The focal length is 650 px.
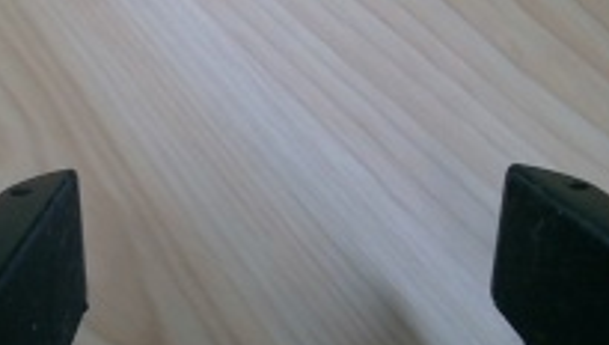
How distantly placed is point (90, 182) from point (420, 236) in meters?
0.068

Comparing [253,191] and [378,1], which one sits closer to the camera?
[253,191]

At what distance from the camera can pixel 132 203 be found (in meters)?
0.128

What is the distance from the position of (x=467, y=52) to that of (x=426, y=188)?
0.037 m

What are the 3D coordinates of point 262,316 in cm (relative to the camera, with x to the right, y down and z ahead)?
(-0.8, 2.8, 12.4)

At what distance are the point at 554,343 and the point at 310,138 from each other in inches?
2.64

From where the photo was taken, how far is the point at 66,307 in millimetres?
85

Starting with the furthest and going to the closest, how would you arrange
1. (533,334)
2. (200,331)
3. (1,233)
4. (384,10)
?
(384,10)
(200,331)
(533,334)
(1,233)

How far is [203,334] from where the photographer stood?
121mm

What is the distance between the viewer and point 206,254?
0.127 m

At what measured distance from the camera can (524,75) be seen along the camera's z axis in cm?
15.4

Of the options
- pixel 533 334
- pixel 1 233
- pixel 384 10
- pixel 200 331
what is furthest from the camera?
pixel 384 10

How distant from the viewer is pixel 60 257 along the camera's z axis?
83 millimetres

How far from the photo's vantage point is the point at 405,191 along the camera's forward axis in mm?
139

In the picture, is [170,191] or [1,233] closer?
[1,233]

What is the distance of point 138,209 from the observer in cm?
12.8

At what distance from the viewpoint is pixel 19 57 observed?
13.6cm

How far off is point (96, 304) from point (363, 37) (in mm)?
84

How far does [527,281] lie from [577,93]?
7.5cm

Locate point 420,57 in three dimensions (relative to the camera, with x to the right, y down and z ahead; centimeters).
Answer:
(2.6, -2.6, 15.2)

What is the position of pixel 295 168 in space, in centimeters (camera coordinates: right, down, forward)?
(-0.2, -0.1, 13.7)

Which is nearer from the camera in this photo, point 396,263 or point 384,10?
point 396,263

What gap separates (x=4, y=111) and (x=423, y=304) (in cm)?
9.5
